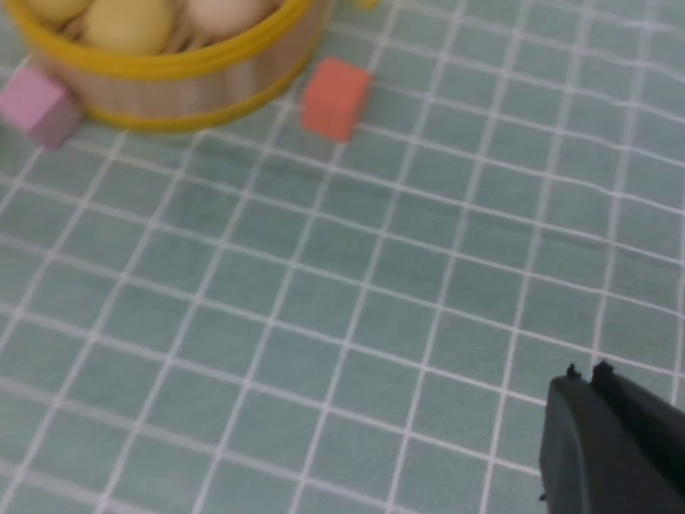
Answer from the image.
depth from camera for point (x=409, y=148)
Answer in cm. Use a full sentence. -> Point (x=409, y=148) has a depth from the camera of 43.7 centimetres.
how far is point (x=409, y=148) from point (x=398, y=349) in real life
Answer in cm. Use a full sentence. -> The segment joining point (x=398, y=349) and point (x=409, y=148) has a length of 14.5 centimetres.
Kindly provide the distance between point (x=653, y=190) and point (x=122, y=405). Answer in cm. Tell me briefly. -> Straight-line distance, point (x=653, y=190) to point (x=122, y=405): 34.5 centimetres.
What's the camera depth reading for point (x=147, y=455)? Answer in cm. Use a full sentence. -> Point (x=147, y=455) has a depth from the camera of 34.6 centimetres.
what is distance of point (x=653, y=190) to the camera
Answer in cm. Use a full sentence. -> In camera coordinates, point (x=653, y=190) has a depth of 40.9 centimetres.
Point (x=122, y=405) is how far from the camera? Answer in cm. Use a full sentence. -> Point (x=122, y=405) is at a depth of 36.1 centimetres.
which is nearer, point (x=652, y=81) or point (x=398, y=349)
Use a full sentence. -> Comparing how far point (x=652, y=81) and point (x=398, y=349) are from the camera, the nearer is point (x=398, y=349).
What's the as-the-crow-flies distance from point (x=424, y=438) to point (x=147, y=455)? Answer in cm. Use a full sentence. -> Point (x=424, y=438) and point (x=147, y=455) sit about 14.8 centimetres from each other.
